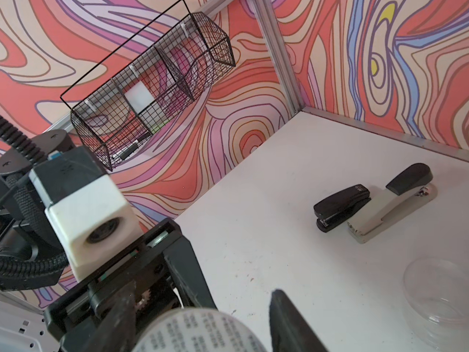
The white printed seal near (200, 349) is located 17 mm from the end effector's fingertips.
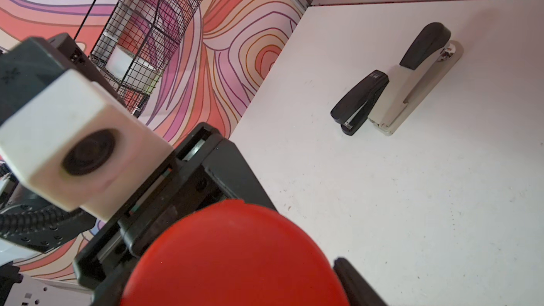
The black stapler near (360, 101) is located 379 mm from the end effector's fingertips.
